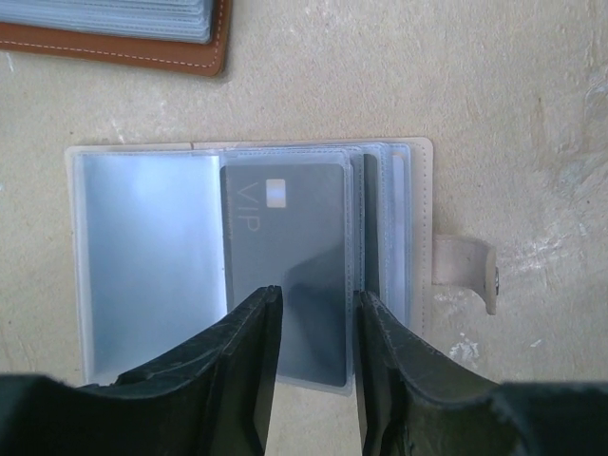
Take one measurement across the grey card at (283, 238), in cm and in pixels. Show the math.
Actual size ≈ 8.6 cm
Edges: (283, 163), (283, 375)
Apparent size = 375 - 163 = 212 px
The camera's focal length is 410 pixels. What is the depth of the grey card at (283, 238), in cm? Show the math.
Distance from the camera = focal length * actual size / apparent size = 410 * 8.6 / 212 = 16.6 cm
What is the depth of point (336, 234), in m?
0.153
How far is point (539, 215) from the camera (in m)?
0.172
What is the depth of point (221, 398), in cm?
7.8
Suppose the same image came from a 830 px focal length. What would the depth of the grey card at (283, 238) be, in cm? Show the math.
Distance from the camera = focal length * actual size / apparent size = 830 * 8.6 / 212 = 33.7 cm
